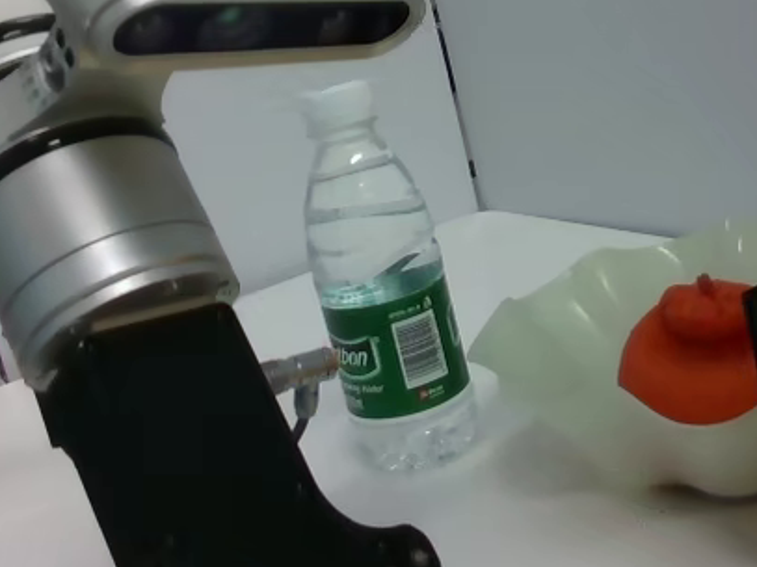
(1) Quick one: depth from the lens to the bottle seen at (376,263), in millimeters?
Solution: Approx. 501 millimeters.
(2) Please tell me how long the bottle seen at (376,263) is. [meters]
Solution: Approx. 0.177 meters.
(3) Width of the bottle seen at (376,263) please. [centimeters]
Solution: Approx. 5.7 centimeters.
